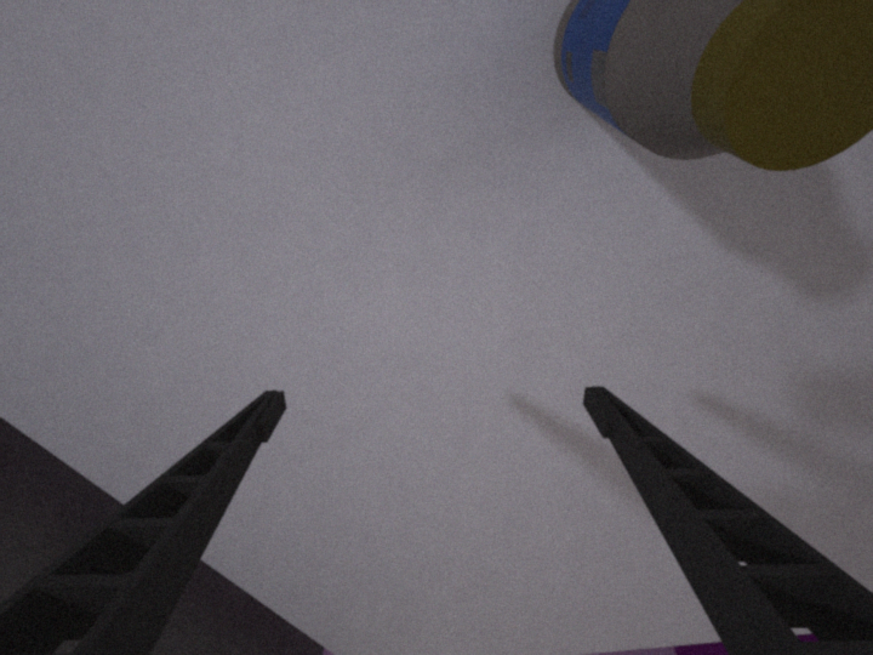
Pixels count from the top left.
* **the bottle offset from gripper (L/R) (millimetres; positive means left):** -50
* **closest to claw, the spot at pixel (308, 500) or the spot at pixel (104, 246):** spot at pixel (104, 246)
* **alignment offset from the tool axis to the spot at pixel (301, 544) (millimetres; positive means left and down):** 124, 264
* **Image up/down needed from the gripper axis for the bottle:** up
